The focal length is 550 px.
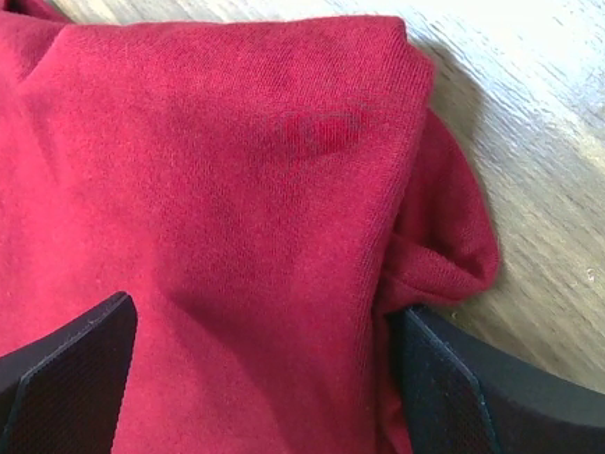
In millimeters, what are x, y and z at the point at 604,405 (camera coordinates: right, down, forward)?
(40, 24, 74)

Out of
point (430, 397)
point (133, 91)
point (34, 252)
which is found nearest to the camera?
point (430, 397)

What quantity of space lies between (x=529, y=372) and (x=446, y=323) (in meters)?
0.03

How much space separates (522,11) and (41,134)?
152 mm

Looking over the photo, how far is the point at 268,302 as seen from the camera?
143 mm

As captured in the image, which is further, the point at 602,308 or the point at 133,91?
the point at 133,91

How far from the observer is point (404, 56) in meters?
0.12

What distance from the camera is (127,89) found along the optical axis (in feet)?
0.51

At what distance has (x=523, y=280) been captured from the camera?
13.1cm

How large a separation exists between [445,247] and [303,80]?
5.2 cm

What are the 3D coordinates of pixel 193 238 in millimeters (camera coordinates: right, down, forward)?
(-31, 3, 152)

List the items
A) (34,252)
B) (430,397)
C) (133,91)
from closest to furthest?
(430,397)
(133,91)
(34,252)

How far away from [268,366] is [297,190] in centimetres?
5.0

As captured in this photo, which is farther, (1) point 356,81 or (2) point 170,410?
(2) point 170,410

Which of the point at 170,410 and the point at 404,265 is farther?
the point at 170,410

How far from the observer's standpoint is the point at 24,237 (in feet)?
0.68

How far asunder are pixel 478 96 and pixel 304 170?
0.04 metres

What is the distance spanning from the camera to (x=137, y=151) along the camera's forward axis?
0.519ft

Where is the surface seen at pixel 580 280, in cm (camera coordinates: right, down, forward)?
(6.3, 1.2, 12.5)

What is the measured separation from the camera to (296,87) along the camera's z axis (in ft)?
0.42

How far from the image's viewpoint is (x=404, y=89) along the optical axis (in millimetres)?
119

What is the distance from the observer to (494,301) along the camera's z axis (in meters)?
0.14

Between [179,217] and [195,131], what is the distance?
0.03 meters
